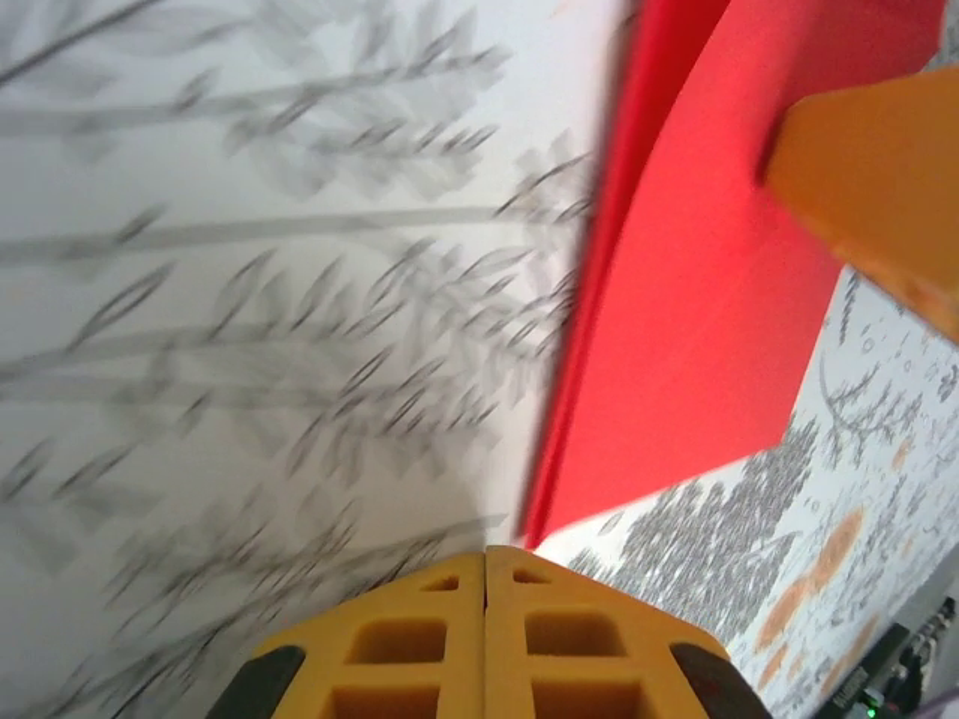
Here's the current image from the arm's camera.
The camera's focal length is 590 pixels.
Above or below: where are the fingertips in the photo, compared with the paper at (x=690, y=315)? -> Below
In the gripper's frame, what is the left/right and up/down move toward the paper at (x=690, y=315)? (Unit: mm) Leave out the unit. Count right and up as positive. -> (36, 34)
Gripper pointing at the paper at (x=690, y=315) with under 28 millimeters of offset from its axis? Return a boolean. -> False
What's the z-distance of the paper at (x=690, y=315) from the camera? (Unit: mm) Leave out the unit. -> 105
